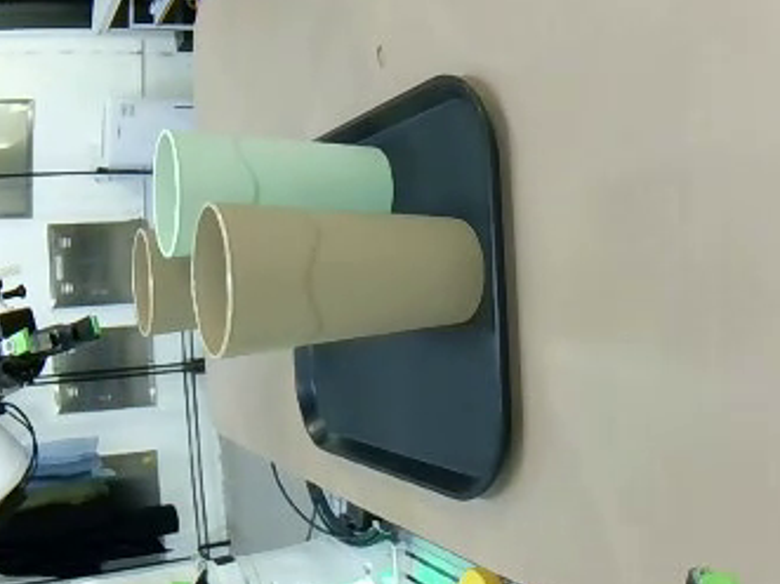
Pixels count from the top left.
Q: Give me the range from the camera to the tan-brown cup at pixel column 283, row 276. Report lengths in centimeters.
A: Close to 43.4 centimeters.
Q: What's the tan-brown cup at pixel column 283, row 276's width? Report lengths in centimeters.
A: Roughly 6.9 centimeters.
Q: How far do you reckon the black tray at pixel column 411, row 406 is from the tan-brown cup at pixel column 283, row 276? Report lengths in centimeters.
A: The distance is about 19.0 centimeters.
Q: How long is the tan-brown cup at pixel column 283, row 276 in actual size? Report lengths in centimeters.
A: Somewhere around 17.2 centimeters.
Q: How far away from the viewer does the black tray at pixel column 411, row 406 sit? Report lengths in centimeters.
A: Maybe 59.8 centimeters.
